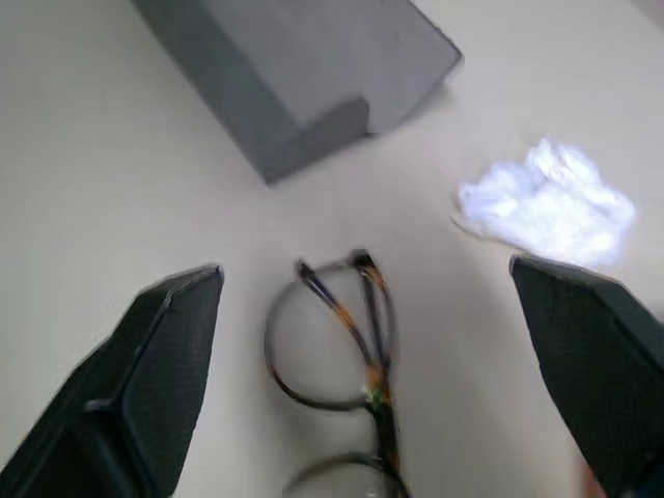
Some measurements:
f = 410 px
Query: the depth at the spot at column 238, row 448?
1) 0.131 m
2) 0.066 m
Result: 1
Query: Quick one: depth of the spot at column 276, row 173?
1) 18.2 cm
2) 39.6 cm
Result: 1
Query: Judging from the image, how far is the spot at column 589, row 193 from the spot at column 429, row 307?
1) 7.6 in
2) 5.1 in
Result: 2
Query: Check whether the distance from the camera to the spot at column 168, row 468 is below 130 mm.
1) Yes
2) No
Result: 1
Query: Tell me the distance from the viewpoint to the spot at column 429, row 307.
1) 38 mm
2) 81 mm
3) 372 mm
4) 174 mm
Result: 4
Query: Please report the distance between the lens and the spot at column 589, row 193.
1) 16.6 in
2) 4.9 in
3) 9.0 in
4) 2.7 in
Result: 3
